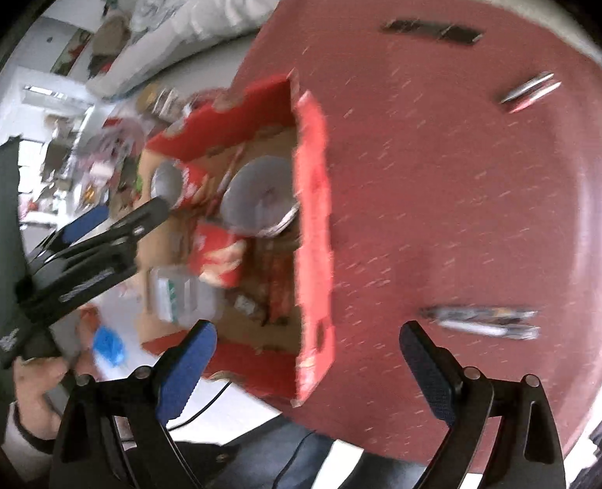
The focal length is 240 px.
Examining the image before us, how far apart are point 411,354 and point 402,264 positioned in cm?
14.0

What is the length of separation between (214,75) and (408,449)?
1705mm

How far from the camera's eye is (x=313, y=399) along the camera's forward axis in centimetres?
24.8

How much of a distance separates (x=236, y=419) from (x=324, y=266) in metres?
1.291

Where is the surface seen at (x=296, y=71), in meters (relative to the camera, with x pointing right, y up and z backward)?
(-0.008, 0.250, -0.282)

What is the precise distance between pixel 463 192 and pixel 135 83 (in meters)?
2.482

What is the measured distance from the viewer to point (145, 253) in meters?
0.287

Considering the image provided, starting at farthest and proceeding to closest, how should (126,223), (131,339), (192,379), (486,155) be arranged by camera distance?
(131,339) → (486,155) → (126,223) → (192,379)

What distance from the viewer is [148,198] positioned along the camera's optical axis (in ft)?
0.958

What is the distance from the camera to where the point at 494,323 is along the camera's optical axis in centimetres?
17.2

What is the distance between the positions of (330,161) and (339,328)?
0.601 ft

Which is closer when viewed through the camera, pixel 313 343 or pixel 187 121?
pixel 313 343

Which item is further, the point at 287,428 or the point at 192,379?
the point at 287,428

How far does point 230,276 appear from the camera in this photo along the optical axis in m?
0.245

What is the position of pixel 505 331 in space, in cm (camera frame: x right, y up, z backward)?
(20.3, -8.3, -16.2)

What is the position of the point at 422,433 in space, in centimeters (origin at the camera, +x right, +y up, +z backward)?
(14.2, -22.0, -18.9)

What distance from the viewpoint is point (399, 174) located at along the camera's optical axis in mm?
225

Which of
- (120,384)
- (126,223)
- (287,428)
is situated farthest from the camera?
(287,428)

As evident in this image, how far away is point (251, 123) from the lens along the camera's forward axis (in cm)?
26.0

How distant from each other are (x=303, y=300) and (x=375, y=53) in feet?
1.047

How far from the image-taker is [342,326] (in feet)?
0.790

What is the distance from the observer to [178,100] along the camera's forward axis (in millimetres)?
579
